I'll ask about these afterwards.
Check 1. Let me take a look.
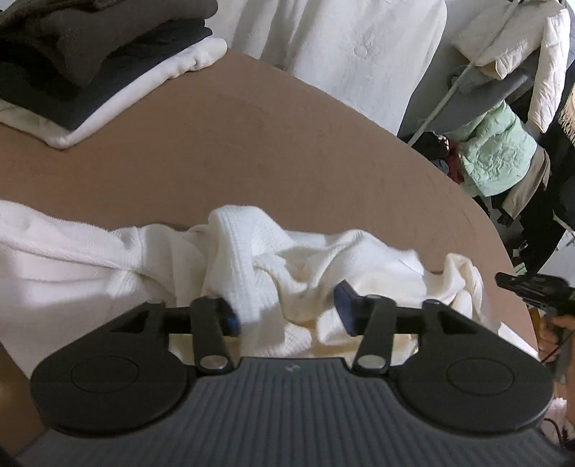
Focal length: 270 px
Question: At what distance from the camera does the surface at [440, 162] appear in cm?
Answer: 102.1 centimeters

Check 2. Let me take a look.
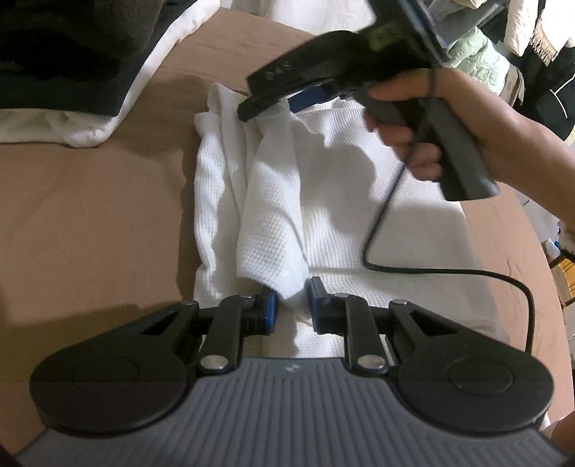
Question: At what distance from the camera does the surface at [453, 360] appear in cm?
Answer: 5.6 centimeters

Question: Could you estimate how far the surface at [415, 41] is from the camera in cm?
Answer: 12.2 centimeters

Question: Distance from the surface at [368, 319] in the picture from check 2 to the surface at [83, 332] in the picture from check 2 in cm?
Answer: 16.9 centimeters

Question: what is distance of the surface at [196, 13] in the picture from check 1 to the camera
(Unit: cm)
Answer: 30.4 centimeters

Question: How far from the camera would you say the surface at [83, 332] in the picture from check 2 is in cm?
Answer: 12.5 centimeters

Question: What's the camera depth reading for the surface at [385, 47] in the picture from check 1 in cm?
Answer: 69.0 centimeters

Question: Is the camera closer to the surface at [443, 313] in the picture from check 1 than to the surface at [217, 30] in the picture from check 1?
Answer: Yes

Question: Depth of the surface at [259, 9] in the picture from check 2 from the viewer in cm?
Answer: 62.4 centimeters

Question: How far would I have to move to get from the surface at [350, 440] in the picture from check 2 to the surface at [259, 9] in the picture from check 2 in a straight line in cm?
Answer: 95.7 centimeters

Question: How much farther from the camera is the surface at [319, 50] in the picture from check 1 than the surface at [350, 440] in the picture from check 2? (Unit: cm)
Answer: 65.3 centimeters

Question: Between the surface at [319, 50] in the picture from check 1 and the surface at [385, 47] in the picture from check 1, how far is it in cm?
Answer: 22.7 centimeters

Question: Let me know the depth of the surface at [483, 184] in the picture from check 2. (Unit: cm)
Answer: 14.9 centimeters

